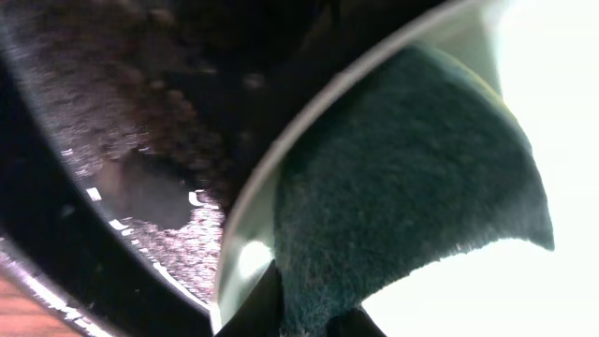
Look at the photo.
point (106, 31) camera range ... 64 mm
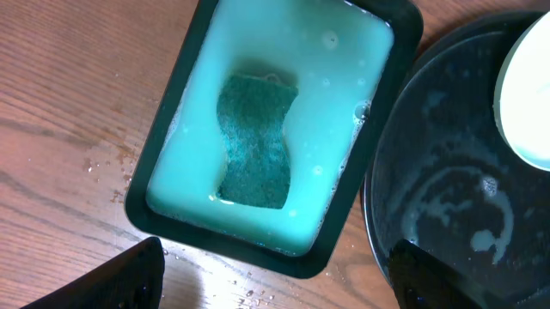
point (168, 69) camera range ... 255 mm
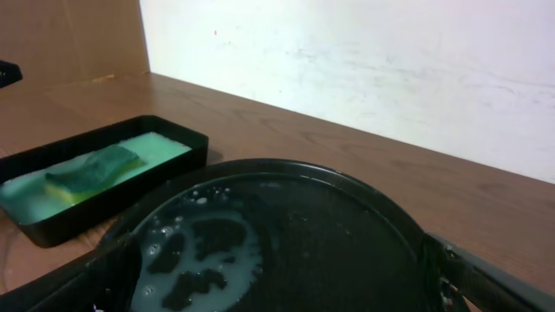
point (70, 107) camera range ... 685 mm
